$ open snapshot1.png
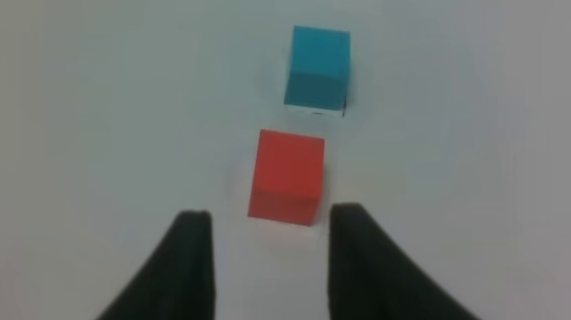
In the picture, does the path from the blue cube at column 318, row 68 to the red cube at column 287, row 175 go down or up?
down
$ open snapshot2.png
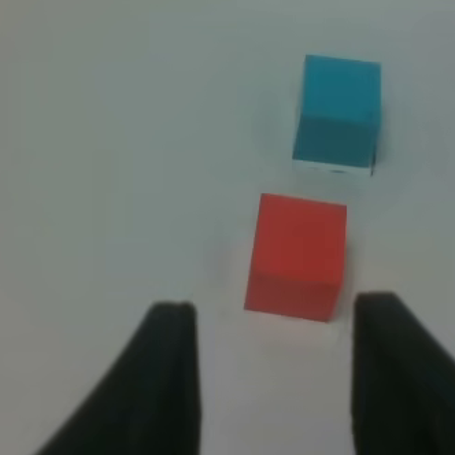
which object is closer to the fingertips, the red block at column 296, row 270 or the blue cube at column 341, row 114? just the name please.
the red block
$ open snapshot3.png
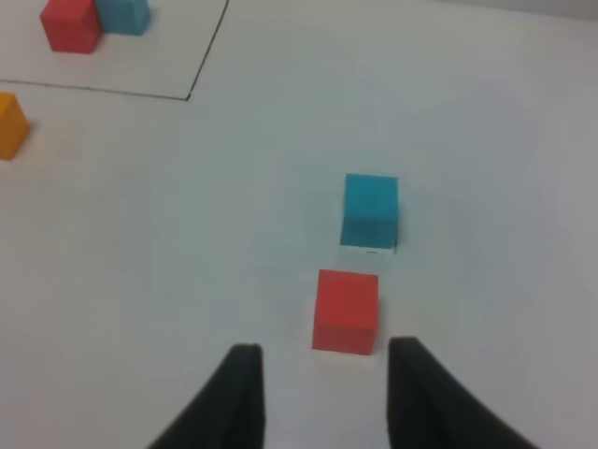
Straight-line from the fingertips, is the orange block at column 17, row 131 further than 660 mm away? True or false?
false
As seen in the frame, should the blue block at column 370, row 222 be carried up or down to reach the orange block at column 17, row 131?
up
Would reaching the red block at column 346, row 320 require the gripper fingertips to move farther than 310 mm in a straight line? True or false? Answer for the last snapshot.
false
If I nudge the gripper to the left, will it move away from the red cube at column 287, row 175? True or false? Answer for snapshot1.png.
true
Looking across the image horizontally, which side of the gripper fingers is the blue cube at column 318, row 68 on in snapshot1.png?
right
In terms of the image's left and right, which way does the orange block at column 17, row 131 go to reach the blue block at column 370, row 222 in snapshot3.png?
right
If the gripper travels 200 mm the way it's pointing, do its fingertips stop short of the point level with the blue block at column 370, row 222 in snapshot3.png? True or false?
true
